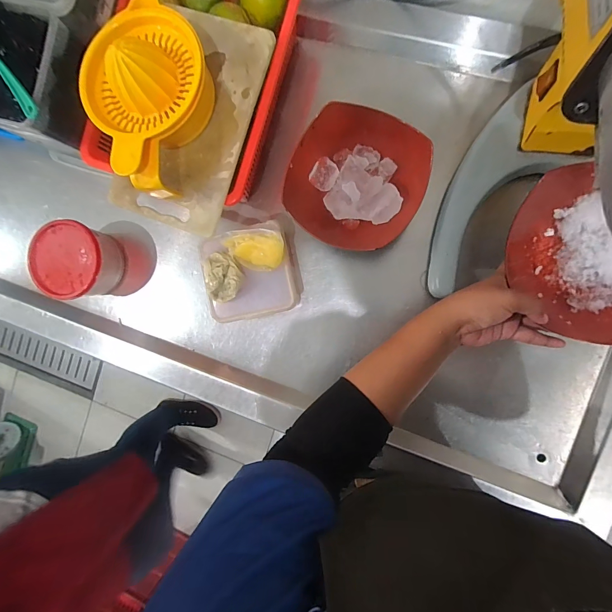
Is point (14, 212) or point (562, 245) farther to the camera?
point (14, 212)

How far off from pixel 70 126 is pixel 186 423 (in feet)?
4.39

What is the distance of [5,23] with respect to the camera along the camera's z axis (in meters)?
0.41

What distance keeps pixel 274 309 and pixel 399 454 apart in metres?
0.26

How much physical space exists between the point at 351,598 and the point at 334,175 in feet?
1.45

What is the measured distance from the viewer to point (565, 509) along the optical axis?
431 millimetres

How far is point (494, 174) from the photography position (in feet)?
1.39

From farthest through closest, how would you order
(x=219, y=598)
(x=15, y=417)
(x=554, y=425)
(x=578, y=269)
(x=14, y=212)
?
1. (x=15, y=417)
2. (x=14, y=212)
3. (x=554, y=425)
4. (x=578, y=269)
5. (x=219, y=598)

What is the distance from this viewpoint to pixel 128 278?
1.858 feet

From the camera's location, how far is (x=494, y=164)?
16.63 inches

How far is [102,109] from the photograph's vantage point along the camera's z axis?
37.4 cm

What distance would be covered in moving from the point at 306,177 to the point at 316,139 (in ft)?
0.16

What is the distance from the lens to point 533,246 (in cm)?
38.3

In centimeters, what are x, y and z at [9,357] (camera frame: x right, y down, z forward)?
(-157.8, 27.2, 182.2)

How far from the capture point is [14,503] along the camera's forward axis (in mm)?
610

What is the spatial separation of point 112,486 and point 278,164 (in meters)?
0.81

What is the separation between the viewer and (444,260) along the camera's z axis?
0.43 meters

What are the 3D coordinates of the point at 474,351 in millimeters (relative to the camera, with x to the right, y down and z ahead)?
(229, 61, 466)

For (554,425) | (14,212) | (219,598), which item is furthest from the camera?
(14,212)

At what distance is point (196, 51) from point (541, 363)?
0.55 meters

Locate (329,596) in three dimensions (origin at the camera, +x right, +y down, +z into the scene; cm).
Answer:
(1.1, 14.3, 16.9)

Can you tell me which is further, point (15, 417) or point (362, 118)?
point (15, 417)

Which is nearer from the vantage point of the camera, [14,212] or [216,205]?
[216,205]
